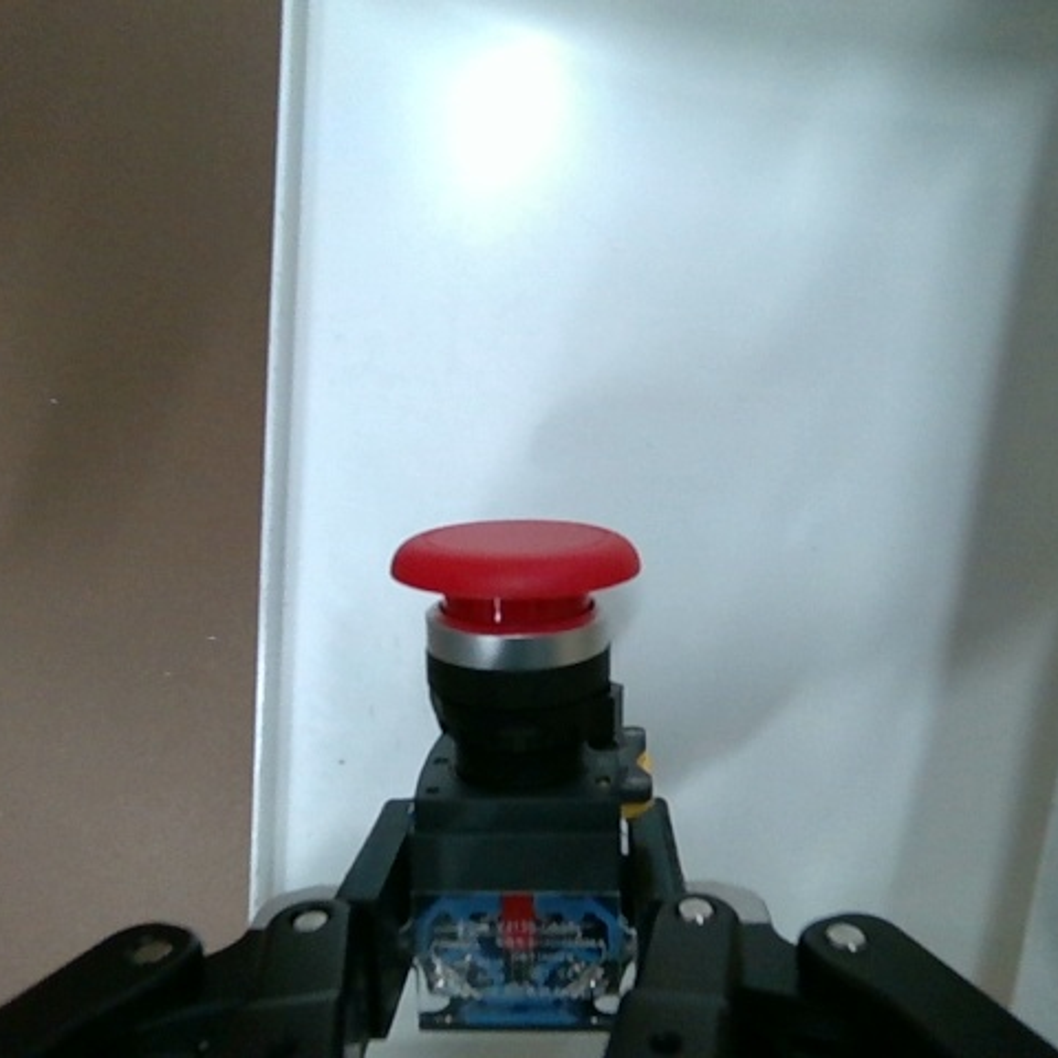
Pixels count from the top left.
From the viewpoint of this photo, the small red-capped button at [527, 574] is 12.7 centimetres away.
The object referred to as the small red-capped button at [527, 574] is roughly 3.7 centimetres long.
